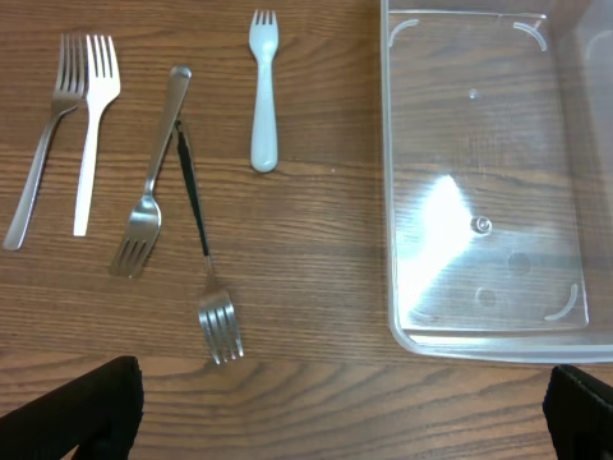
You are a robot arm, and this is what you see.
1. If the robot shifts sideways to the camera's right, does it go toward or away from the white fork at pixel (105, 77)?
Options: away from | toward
away from
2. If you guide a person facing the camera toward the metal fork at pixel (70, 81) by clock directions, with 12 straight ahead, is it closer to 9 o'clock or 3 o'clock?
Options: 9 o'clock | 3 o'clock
3 o'clock
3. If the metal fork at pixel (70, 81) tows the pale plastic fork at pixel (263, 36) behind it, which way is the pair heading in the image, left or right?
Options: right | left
left
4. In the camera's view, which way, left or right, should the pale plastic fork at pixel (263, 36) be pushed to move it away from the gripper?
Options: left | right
left
